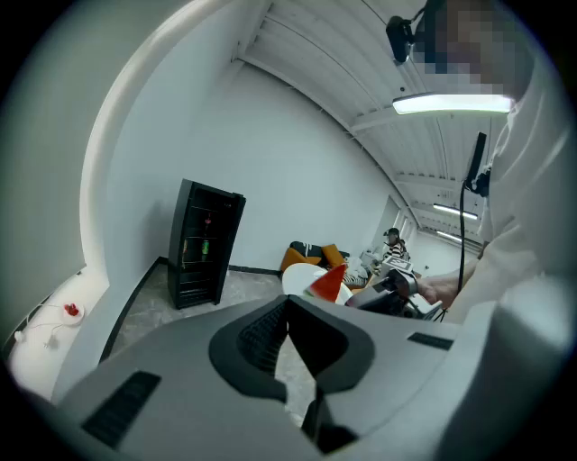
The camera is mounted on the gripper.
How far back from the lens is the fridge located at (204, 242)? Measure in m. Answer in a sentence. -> It's roughly 1.05 metres from the lens.
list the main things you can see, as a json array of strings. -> ["black gripper", "tall black cabinet", "red wedge-shaped object", "white round surface", "orange and black seating", "person in white", "person in a striped top", "ceiling lights"]
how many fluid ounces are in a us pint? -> 16 fluid ounces
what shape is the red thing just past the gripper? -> it looks roughly triangular, like a wedge.
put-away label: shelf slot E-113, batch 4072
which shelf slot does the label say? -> the label says shelf slot E-113.
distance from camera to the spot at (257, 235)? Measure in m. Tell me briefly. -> Estimated at 1.79 metres.
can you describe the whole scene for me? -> it's a fisheye view of a room with pale walls, a grey floor and long bright lights on a white ceiling. a dark gripper is in front, with a tall black cabinet standing by the wall behind it. someone in white is close by on the right, and another person in a striped top is further back.
